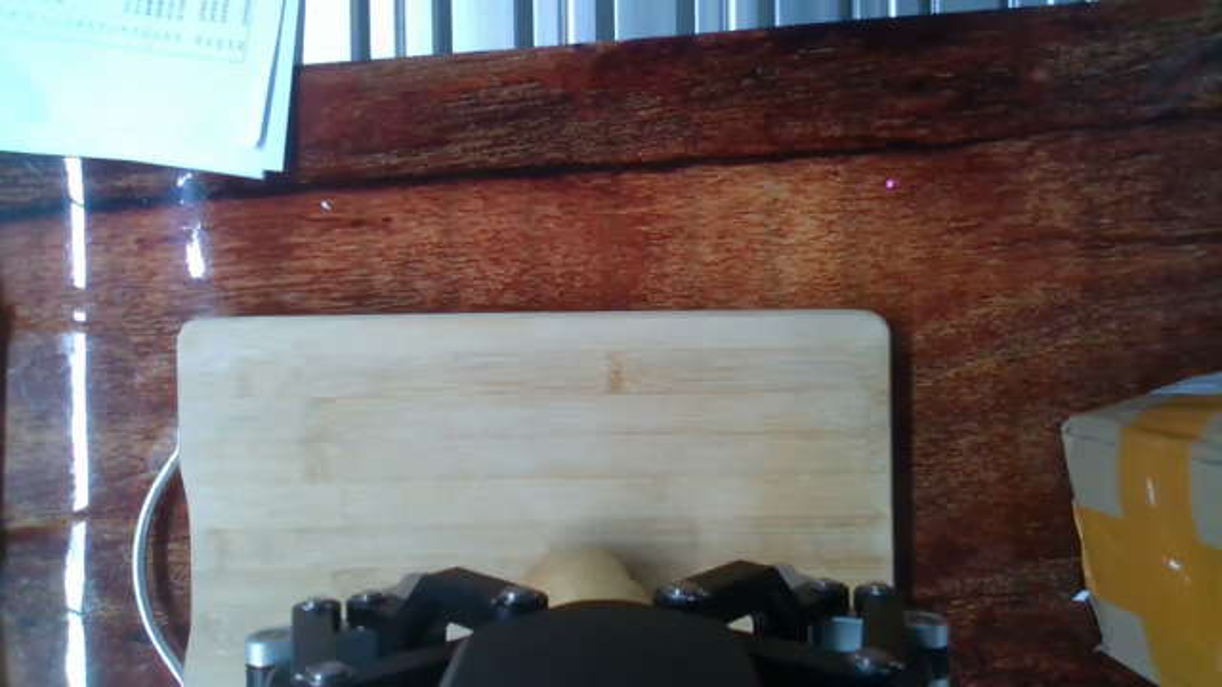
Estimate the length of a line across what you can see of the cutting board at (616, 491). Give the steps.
True span ≈ 32.8 cm
Opposite edges: (189, 503), (888, 485)
Apparent span = √((888 - 189)² + (503 - 485)²) = 699 px
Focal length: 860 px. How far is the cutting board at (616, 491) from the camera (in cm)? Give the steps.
Distance = focal length × true span / apparent span = 860 × 32.8 / 699 = 40.4 cm
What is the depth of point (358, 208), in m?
0.423
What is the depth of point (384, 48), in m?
0.423
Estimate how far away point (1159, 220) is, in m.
0.429
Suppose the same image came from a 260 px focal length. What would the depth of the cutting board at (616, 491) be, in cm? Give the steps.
Distance = focal length × true span / apparent span = 260 × 32.8 / 699 = 12.2 cm
